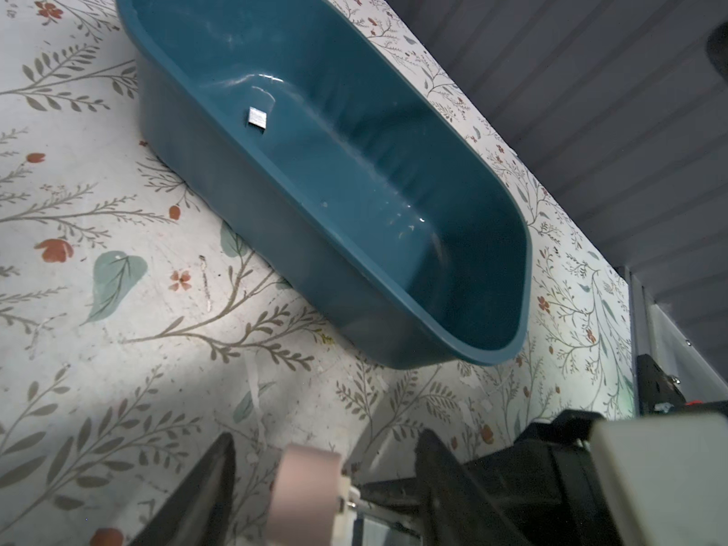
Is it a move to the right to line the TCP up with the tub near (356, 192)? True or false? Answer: True
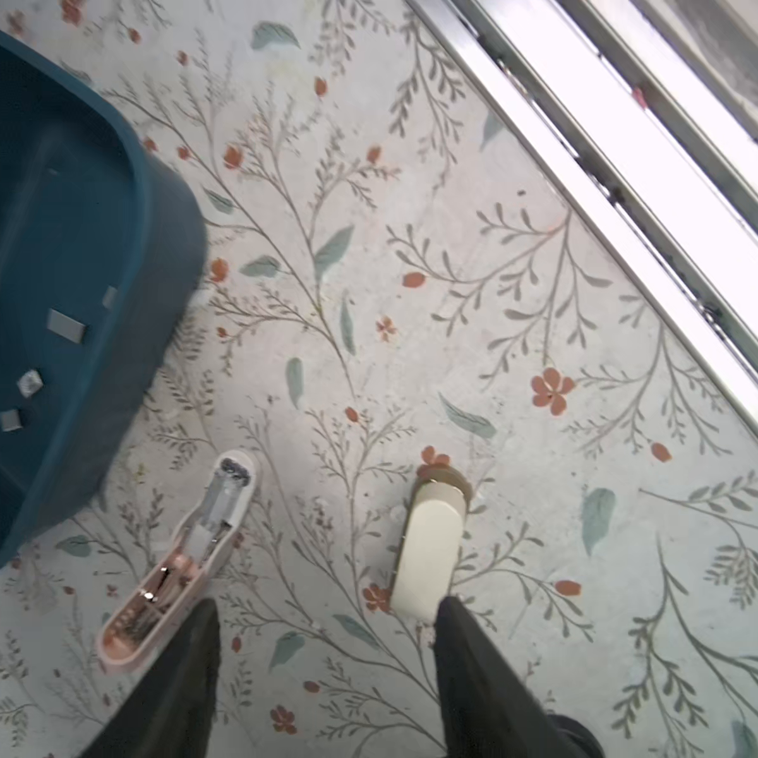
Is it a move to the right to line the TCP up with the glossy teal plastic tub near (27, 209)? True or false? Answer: False
